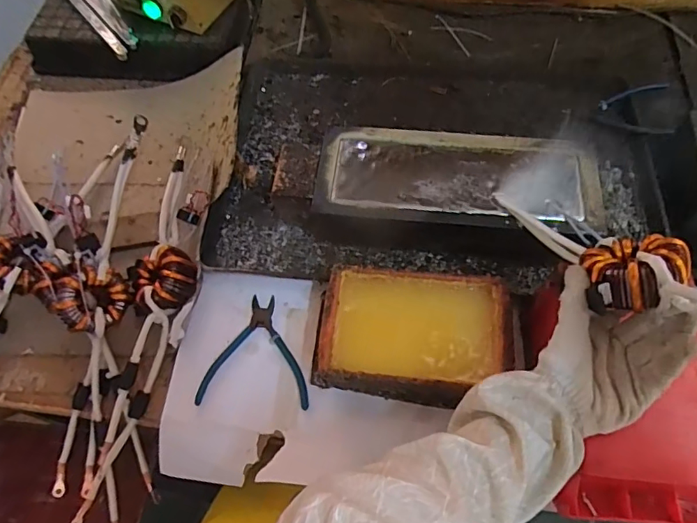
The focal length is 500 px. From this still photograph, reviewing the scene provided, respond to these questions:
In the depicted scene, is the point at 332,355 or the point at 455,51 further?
the point at 455,51

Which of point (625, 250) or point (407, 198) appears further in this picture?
point (407, 198)

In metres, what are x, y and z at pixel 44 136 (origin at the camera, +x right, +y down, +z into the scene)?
(-0.493, -0.203, 0.804)

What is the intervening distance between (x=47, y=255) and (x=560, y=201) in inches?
25.05

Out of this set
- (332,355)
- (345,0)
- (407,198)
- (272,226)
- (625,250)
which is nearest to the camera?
(625,250)

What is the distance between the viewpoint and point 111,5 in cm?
84.8

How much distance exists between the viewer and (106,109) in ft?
2.719

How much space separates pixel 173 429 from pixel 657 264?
0.503 meters

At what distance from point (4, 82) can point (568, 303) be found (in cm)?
97.1

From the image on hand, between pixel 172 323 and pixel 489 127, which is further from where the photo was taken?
pixel 489 127

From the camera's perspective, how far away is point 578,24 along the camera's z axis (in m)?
0.876

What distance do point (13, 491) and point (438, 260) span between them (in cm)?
63.2

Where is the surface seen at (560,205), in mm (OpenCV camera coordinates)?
(250, -66, 584)

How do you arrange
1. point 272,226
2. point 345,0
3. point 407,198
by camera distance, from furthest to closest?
point 345,0
point 272,226
point 407,198

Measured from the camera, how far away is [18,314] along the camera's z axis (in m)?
0.647

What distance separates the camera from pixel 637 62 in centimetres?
81.7

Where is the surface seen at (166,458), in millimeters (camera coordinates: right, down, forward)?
(-200, 216, 544)

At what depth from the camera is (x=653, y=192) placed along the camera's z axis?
0.665m

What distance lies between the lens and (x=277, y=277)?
0.633 metres

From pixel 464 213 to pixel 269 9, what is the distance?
0.605 meters

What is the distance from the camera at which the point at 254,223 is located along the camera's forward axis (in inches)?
26.95

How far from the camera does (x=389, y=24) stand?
89.6 centimetres

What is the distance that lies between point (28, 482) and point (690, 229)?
0.949 metres
